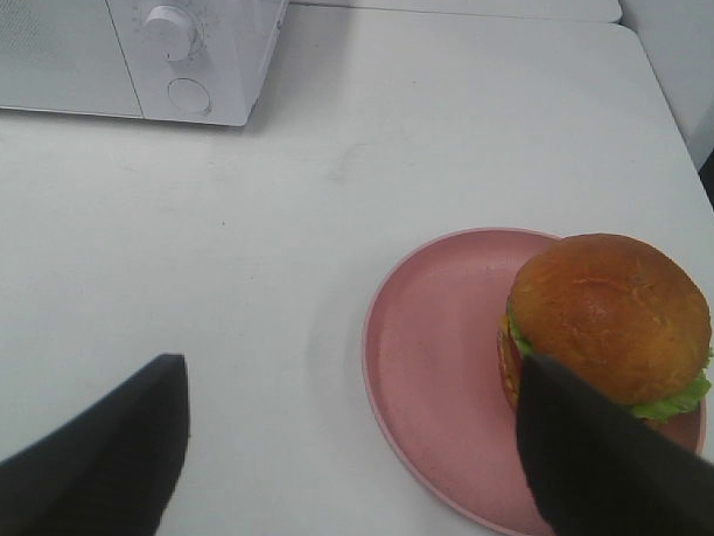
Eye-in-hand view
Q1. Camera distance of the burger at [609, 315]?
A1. ~30.1 cm.

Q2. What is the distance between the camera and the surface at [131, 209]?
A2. ~46.8 cm.

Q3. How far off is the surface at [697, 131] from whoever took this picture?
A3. ~53.8 cm.

